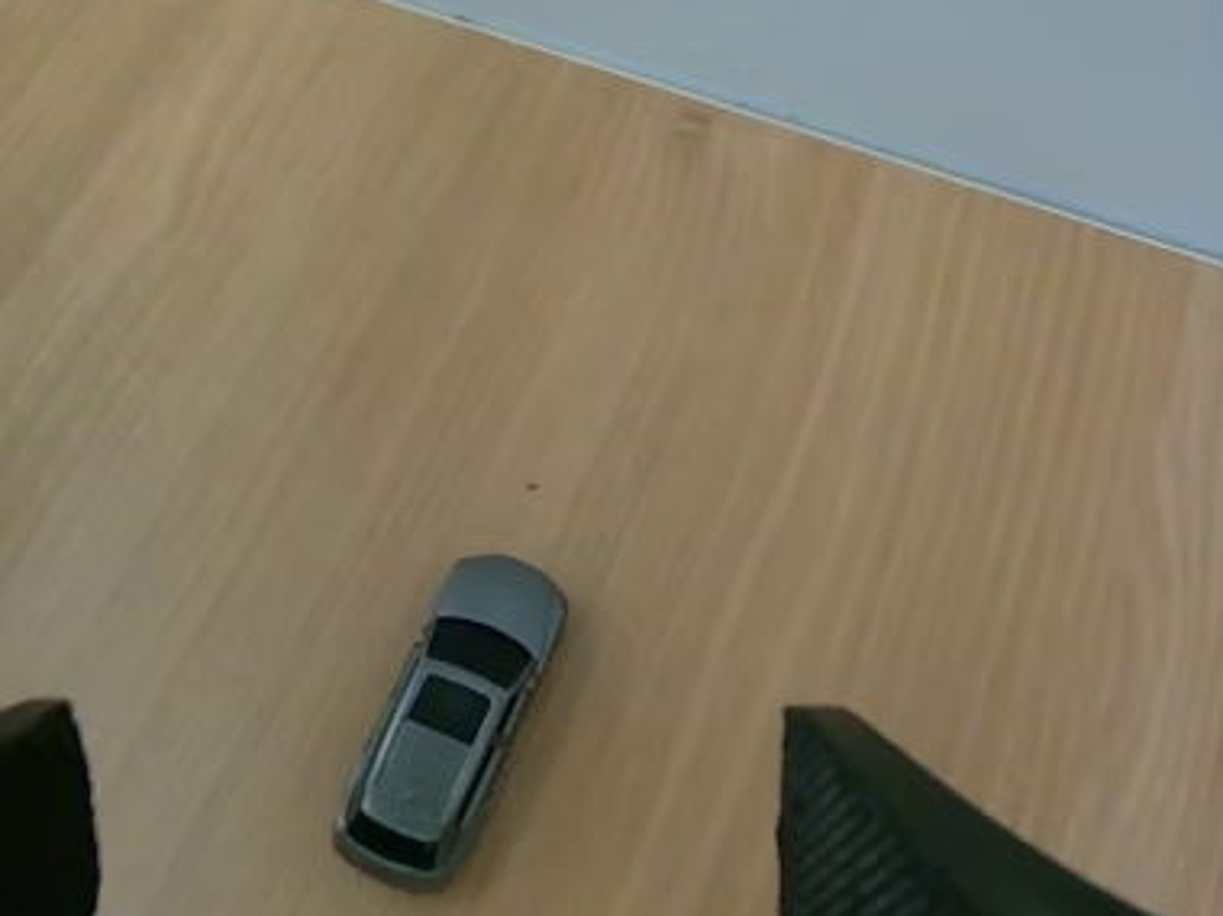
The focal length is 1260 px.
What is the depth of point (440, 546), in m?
0.277
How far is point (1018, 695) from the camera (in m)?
0.262
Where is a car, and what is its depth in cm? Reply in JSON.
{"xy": [434, 756], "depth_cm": 23.5}
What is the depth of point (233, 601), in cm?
27.1
